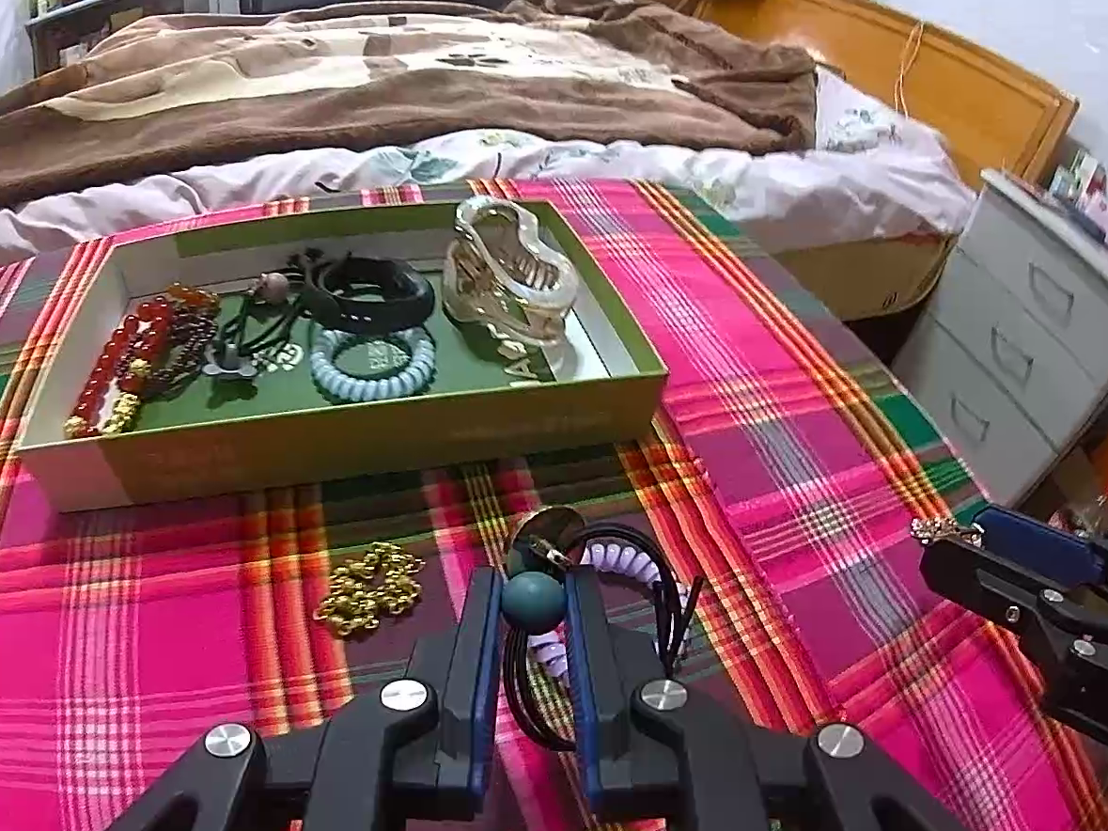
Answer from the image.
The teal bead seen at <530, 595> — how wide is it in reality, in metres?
about 0.012m
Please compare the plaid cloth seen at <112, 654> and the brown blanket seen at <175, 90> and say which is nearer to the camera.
the plaid cloth
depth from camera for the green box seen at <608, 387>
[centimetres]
about 20.3cm
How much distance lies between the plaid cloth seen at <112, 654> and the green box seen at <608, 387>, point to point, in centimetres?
about 19.3cm
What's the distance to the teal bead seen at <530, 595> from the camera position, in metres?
about 0.108m
